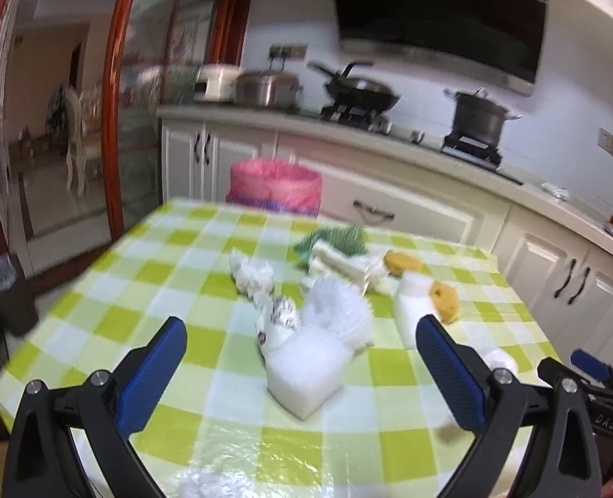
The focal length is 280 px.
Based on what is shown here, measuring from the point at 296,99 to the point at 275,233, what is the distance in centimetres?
97.8

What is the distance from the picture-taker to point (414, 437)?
0.215 metres

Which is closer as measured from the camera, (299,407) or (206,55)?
(299,407)

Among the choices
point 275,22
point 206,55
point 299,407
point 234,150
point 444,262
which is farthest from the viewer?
point 206,55

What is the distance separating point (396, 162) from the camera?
69.5 centimetres

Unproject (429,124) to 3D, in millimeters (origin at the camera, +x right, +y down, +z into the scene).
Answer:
(559, -561, 1077)

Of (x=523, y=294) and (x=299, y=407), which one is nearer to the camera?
(x=299, y=407)

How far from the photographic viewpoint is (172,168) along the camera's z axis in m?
1.226

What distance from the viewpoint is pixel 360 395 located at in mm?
260

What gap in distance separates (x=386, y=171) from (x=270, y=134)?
409 mm

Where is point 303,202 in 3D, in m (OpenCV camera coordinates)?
(-0.008, -0.112, 0.657)

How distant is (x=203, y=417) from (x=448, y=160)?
701mm

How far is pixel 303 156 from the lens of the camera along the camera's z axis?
2.752 ft

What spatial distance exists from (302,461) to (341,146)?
2.468 feet

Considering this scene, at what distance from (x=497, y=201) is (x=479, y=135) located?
278mm

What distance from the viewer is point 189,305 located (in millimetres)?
334

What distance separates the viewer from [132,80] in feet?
3.383

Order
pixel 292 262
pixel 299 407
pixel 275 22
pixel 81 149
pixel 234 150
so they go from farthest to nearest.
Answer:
pixel 81 149 → pixel 275 22 → pixel 234 150 → pixel 292 262 → pixel 299 407

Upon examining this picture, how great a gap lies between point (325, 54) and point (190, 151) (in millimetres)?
844

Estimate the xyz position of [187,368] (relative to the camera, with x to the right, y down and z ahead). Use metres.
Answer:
(-0.124, 0.126, 0.253)

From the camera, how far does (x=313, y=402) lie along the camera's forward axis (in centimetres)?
21.7

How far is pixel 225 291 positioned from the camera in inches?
14.65

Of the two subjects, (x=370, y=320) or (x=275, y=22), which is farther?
(x=275, y=22)
